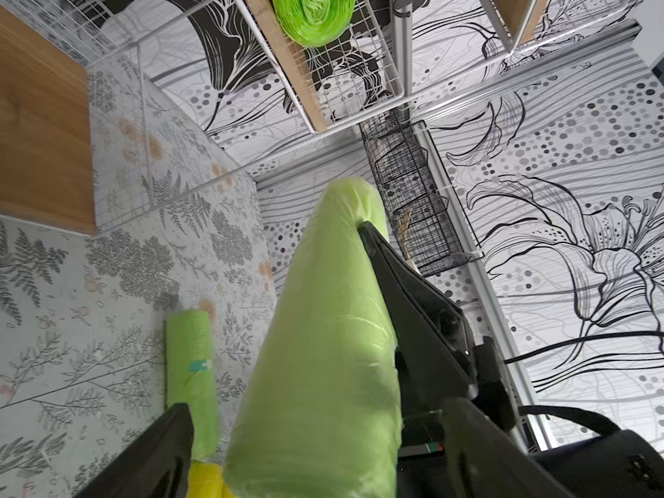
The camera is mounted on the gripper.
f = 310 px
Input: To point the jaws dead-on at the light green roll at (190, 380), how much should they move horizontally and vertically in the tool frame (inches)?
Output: left by 5.3 inches, down by 7.3 inches
